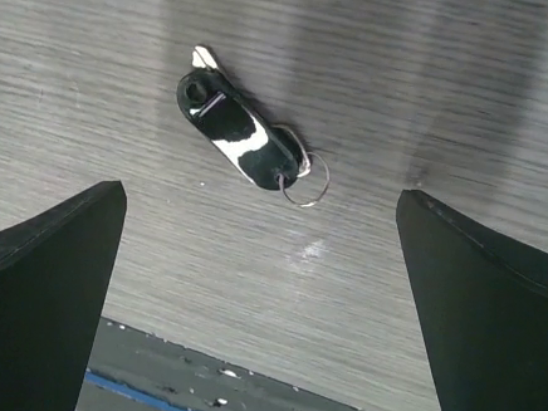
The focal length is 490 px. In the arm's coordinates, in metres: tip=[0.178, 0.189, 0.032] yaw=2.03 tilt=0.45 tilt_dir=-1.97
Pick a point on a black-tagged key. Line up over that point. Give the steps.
Black-tagged key: at (267, 153)
Going straight down, the gripper lands at: (272, 171)
Gap right in the image ≈ -0.002 m
Gap up in the image ≈ 0.007 m
Image right, in the arm's axes = (cos(yaw), sin(yaw)) = (cos(2.03), sin(2.03)) = (-0.443, 0.896)
Image up, in the arm's axes = (-sin(yaw), cos(yaw)) = (-0.896, -0.443)
Move = gap right · image right + gap up · image up = -0.002 · (-0.443, 0.896) + 0.007 · (-0.896, -0.443) = (-0.005, -0.005) m
New position = tip + move = (0.178, 0.189) + (-0.005, -0.005) = (0.173, 0.184) m
Length of the move = √((-0.005)² + (-0.005)²) = 0.007 m
Lined up before moving (within 0.02 m)? 0.007 < 0.02, so yes
